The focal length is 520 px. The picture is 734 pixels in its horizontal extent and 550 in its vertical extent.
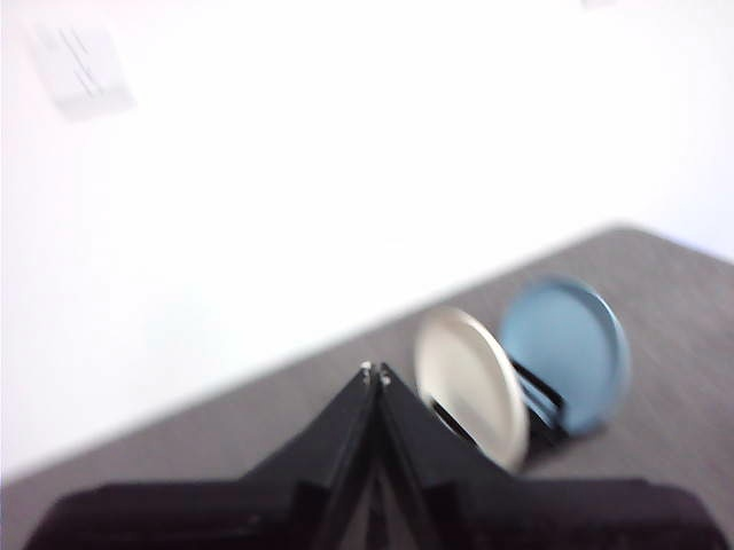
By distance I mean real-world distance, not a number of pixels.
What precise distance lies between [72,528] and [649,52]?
1.257 m

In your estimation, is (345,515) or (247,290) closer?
(345,515)

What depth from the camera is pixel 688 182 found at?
1.299 m

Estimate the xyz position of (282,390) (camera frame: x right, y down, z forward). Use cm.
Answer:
(-15.7, 19.4, 88.2)

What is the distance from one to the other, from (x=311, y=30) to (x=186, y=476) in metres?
0.660

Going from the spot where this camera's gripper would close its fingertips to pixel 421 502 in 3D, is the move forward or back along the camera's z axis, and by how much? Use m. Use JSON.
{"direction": "back", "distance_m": 0.059}

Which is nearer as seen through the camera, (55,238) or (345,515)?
(345,515)

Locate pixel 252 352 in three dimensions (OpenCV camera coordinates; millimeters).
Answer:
(-214, 134, 912)

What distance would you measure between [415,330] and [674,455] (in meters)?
0.452

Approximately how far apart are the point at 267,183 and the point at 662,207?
3.271 feet

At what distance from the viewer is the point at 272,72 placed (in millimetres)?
745

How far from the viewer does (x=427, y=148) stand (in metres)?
0.912

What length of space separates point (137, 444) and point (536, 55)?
3.080 ft

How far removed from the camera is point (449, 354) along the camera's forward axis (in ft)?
2.282

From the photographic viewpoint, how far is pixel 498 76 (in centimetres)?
91.8

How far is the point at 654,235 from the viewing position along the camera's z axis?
1.166m

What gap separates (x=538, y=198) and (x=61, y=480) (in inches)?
38.43

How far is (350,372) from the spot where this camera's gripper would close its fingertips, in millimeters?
776

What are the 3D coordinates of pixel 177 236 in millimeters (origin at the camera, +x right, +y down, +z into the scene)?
(-293, -58, 773)

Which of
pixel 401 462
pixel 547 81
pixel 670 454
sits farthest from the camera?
pixel 547 81

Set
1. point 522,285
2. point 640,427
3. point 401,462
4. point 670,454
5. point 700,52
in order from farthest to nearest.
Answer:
point 700,52 → point 522,285 → point 640,427 → point 670,454 → point 401,462

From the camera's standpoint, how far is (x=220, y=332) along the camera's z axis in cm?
86.7

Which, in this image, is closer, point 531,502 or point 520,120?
point 531,502

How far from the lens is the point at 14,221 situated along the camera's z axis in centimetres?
67.2

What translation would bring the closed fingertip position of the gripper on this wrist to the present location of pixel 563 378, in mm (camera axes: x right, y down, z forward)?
(259, 115, 587)

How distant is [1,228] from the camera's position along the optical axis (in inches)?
26.31

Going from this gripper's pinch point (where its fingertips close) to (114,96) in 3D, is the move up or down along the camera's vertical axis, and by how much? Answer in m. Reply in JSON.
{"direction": "up", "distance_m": 0.256}
